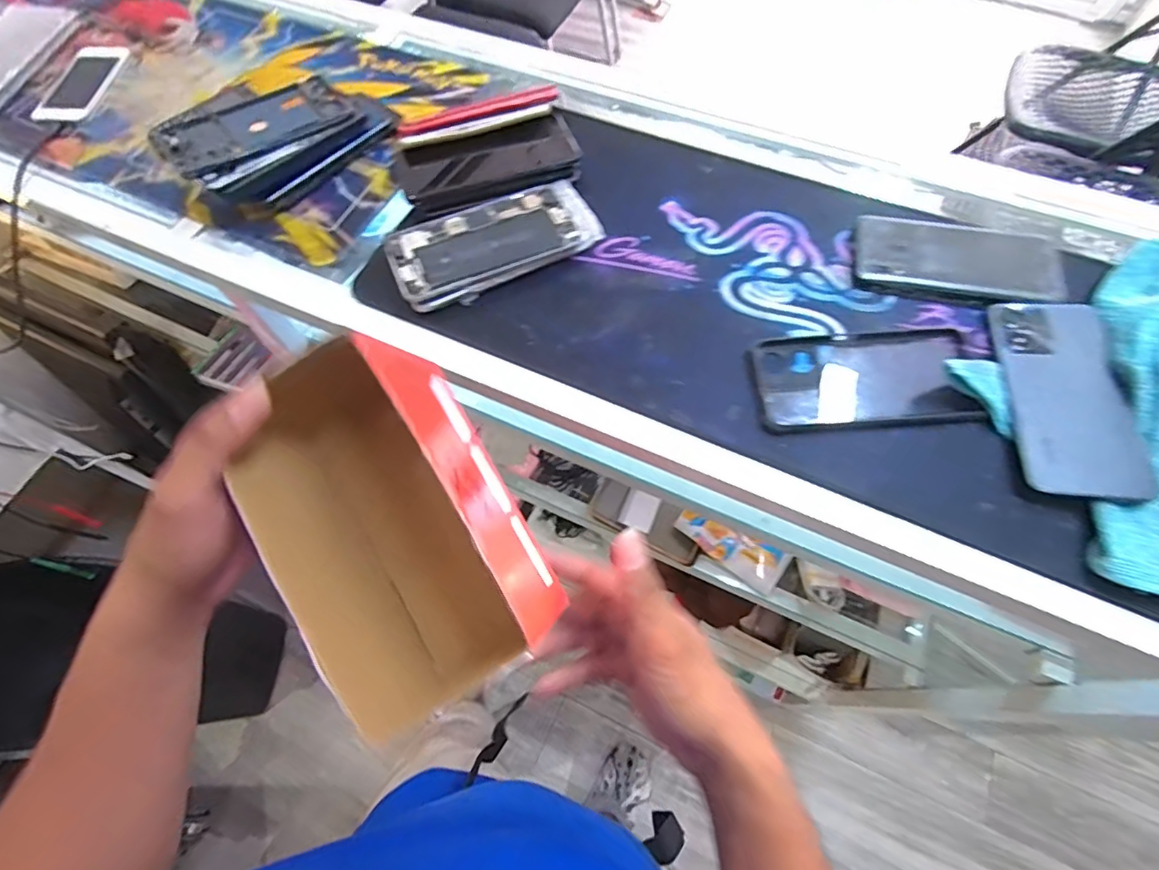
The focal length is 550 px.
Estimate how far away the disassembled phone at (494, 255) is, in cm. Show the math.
Edge pixels: (394, 279), (593, 212)
Actual span across the view ≈ 18.0 cm
Span in pixels = √((593 − 394)² + (279 − 212)²) = 210 px
Distance from the camera = focal length × actual span / span in pixels = 550 × 18.0 / 210 = 47.1 cm
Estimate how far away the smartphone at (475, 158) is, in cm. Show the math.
Edge pixels: (398, 185), (578, 142)
Actual span across the view ≈ 17.1 cm
Span in pixels = √((578 − 398)² + (185 − 142)²) = 185 px
Distance from the camera = focal length × actual span / span in pixels = 550 × 17.1 / 185 = 50.8 cm
